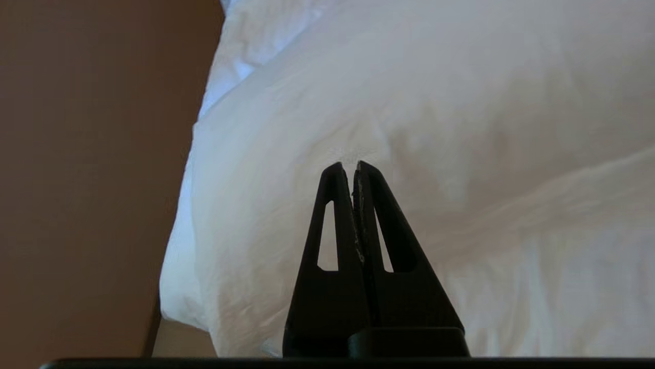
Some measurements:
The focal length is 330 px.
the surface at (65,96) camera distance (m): 1.21
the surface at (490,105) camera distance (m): 0.27
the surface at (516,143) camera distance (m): 0.28
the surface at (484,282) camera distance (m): 0.38
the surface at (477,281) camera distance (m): 0.38
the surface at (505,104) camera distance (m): 0.27
